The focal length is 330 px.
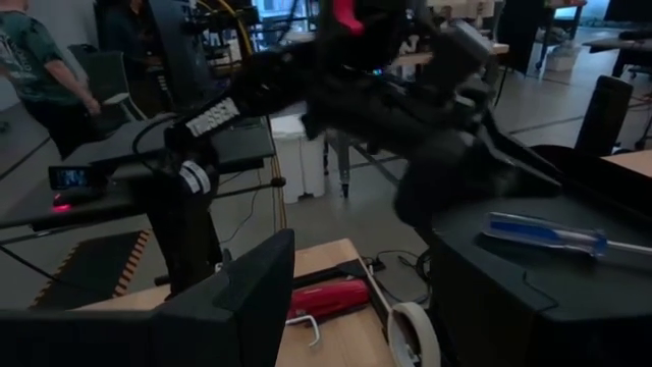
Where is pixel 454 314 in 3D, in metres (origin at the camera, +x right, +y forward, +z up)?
(0.033, 0.086, -0.034)

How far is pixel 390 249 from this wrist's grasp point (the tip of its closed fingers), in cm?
197.7

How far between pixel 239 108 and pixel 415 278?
1651mm

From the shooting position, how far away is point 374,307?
2.337 feet

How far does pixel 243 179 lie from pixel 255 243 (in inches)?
37.59

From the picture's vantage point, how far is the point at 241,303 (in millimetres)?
61

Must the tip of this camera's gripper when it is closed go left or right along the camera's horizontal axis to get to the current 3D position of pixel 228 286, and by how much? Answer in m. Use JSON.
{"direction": "left", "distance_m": 0.031}

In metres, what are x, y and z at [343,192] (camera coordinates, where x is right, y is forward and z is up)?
(0.119, 2.577, -0.060)

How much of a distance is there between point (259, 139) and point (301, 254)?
1.366 ft

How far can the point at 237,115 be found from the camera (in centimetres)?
36.5

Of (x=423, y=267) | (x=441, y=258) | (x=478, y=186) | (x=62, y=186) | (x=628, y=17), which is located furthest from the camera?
(x=628, y=17)

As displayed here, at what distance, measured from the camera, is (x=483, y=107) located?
0.932 feet

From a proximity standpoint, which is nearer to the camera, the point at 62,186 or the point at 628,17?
the point at 62,186

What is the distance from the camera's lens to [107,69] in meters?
2.798

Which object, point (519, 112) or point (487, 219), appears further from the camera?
point (519, 112)

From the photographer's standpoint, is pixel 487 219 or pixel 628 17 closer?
pixel 487 219

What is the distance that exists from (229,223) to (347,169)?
0.950 meters

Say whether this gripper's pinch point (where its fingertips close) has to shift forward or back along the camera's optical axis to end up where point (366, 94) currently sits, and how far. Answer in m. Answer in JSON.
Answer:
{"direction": "forward", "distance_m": 0.158}

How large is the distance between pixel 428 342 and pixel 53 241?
9.853ft

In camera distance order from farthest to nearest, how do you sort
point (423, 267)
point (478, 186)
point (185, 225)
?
point (423, 267) → point (185, 225) → point (478, 186)

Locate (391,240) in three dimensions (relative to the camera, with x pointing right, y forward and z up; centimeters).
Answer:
(40.1, 209.2, -35.3)

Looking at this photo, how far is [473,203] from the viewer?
0.366 m

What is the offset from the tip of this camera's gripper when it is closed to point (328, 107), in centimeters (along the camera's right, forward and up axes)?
(-1.1, 17.1, 8.4)

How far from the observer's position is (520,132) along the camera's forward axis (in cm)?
311.0

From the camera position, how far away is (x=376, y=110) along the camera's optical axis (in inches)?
10.43

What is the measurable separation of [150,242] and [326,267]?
191.4cm

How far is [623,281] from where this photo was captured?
0.257 meters
